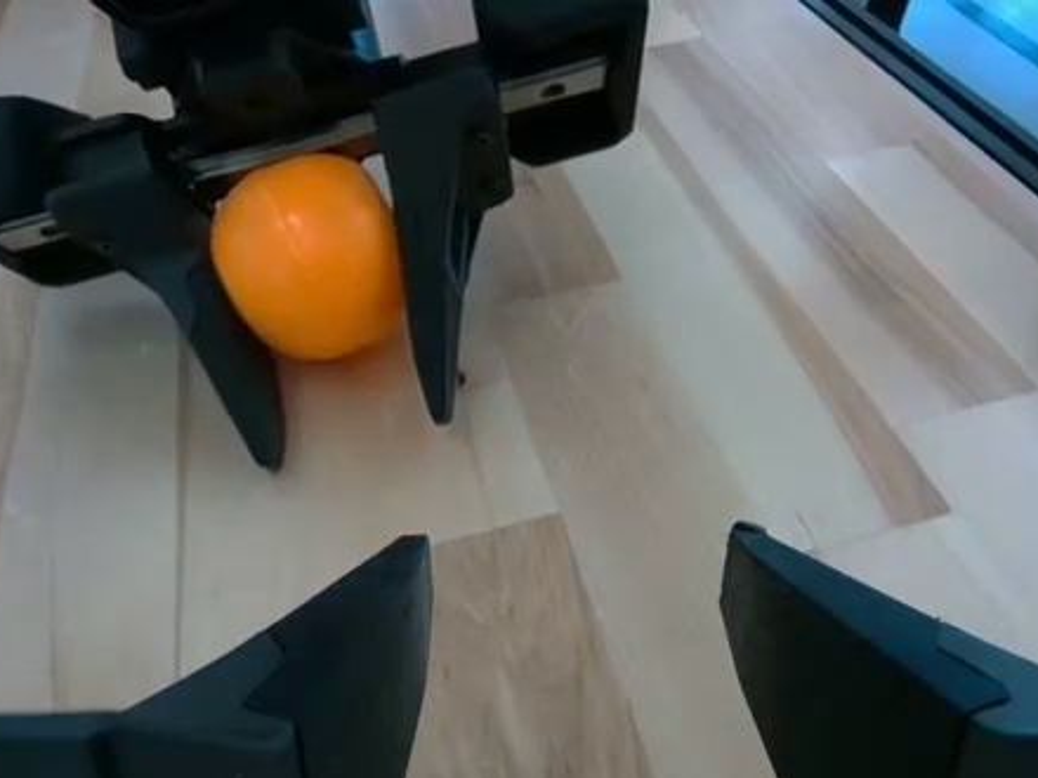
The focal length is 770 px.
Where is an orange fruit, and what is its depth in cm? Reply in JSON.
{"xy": [300, 236], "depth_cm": 17.8}
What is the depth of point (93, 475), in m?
0.202
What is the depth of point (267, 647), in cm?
7.1
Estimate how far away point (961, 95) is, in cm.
29.5
